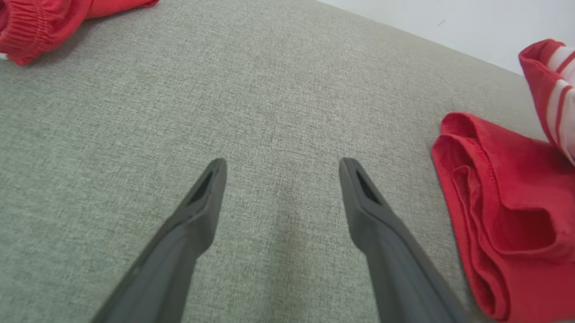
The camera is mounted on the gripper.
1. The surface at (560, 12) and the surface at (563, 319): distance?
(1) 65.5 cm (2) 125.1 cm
(1) 65.5 cm
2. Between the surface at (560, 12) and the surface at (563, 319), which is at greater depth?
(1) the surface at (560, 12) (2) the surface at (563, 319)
(1) the surface at (560, 12)
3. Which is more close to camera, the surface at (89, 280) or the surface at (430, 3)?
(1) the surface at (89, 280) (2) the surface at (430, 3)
(1) the surface at (89, 280)
